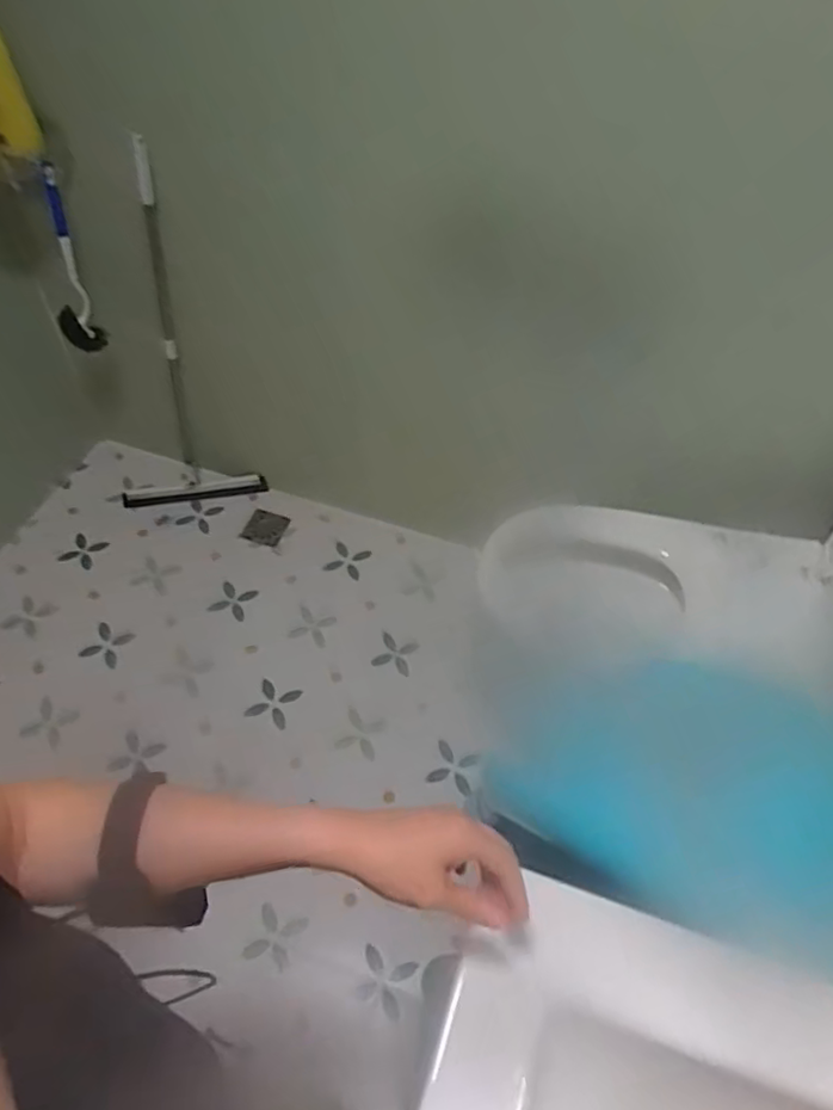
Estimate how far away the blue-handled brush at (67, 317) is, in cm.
137.7
